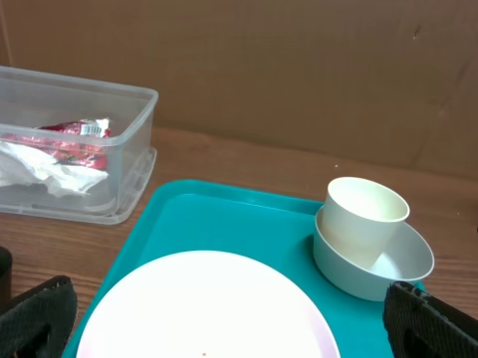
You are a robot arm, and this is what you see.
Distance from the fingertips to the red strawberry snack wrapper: 28 cm.
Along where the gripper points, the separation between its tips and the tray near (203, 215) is 26 cm.
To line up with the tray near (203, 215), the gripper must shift left.
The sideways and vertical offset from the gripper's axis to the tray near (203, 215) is 3 cm to the left and 14 cm down.
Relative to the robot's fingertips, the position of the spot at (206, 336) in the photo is lower.
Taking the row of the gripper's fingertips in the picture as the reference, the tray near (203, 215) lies above it.
